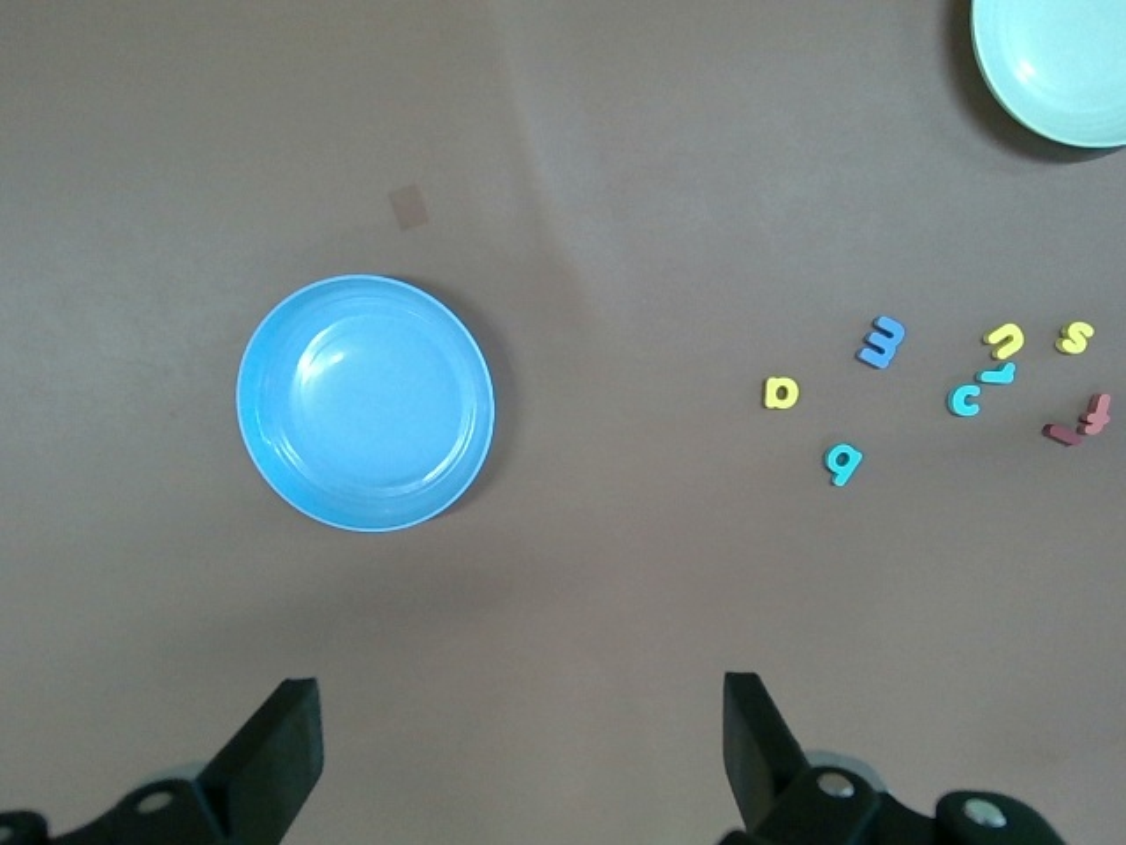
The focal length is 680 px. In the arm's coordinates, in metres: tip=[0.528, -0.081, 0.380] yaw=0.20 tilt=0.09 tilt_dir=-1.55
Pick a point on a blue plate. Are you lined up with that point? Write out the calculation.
Blue plate: pixel (365, 386)
Where the gripper would land: (563, 421)
Gap right in the picture ≈ -0.156 m
Gap up in the picture ≈ 0.033 m
Picture right, in the arm's axes = (cos(yaw), sin(yaw)) = (cos(0.20), sin(0.20)) = (0.980, 0.199)
Picture up, in the arm's axes = (-sin(yaw), cos(yaw)) = (-0.199, 0.980)
Move = gap right · picture right + gap up · picture up = -0.156 · (0.980, 0.199) + 0.033 · (-0.199, 0.980) = (-0.159, 0.001) m
New position = tip + move = (0.528, -0.081) + (-0.159, 0.001) = (0.369, -0.080) m
Distance to move = √((-0.159)² + 0.001²) = 0.159 m
Lined up (within 0.02 m)? 0.159 ≥ 0.02, so no
